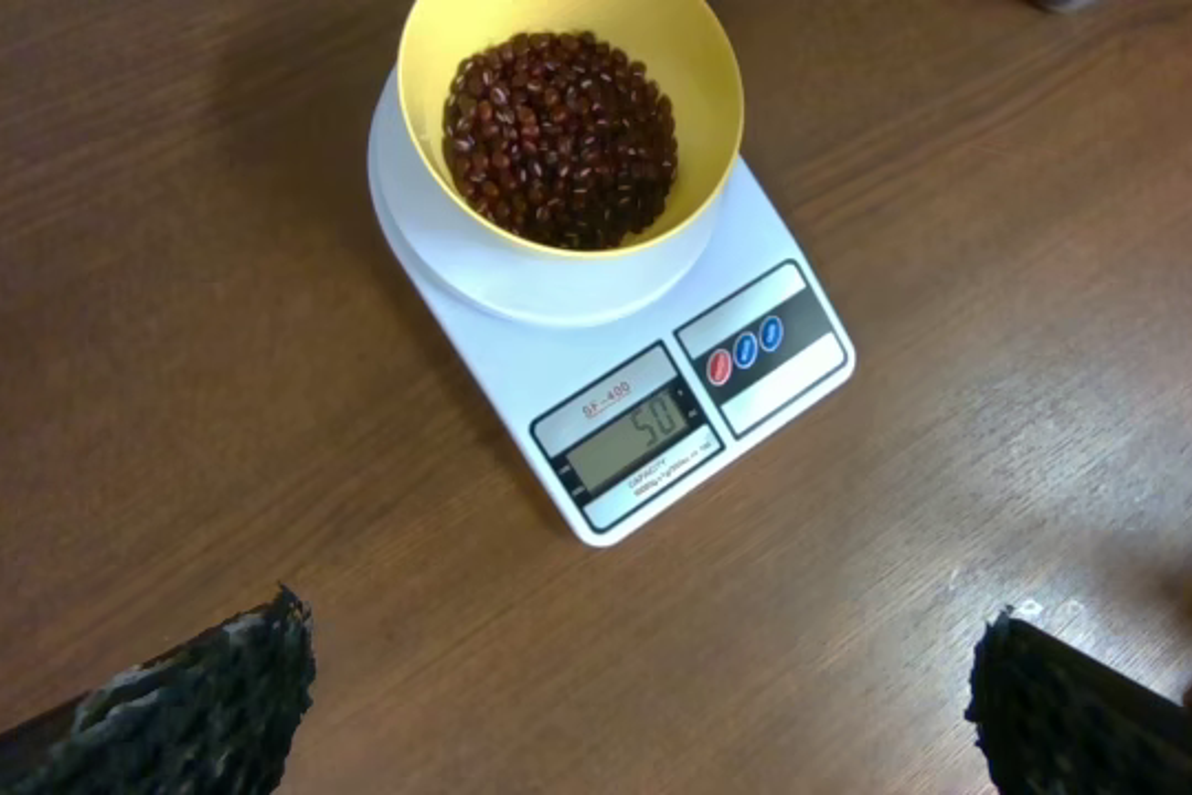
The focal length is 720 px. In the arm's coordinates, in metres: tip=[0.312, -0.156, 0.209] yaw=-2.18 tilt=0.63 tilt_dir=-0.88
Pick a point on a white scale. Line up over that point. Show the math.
White scale: at (797, 363)
Where the gripper would land: (553, 549)
Offset right in the picture ≈ 0.107 m
Offset up in the picture ≈ 0.083 m
Picture right, in the arm's axes = (cos(yaw), sin(yaw)) = (cos(-2.18), sin(-2.18)) = (-0.572, -0.820)
Picture up, in the arm's axes = (-sin(yaw), cos(yaw)) = (0.820, -0.572)
Move = offset right × picture right + offset up × picture up = 0.107 × (-0.572, -0.820) + 0.083 × (0.820, -0.572) = (0.007, -0.135) m
New position = tip + move = (0.312, -0.156) + (0.007, -0.135) = (0.319, -0.291) m
Length of the move = √(0.007² + (-0.135)²) = 0.135 m
Lined up before the move (within 0.02 m)? 0.135 ≥ 0.02, so no
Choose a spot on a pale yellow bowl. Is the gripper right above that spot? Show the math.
Pale yellow bowl: at (707, 89)
Where the gripper would land: (553, 549)
Offset right in the picture ≈ 0.049 m
Offset up in the picture ≈ 0.177 m
Picture right, in the arm's axes = (cos(yaw), sin(yaw)) = (cos(-2.18), sin(-2.18)) = (-0.572, -0.820)
Picture up, in the arm's axes = (-sin(yaw), cos(yaw)) = (0.820, -0.572)
Move = offset right × picture right + offset up × picture up = 0.049 × (-0.572, -0.820) + 0.177 × (0.820, -0.572) = (0.117, -0.141) m
New position = tip + move = (0.312, -0.156) + (0.117, -0.141) = (0.429, -0.297) m
Length of the move = √(0.117² + (-0.141)²) = 0.183 m
Lined up (within 0.02 m)? 0.183 ≥ 0.02, so no
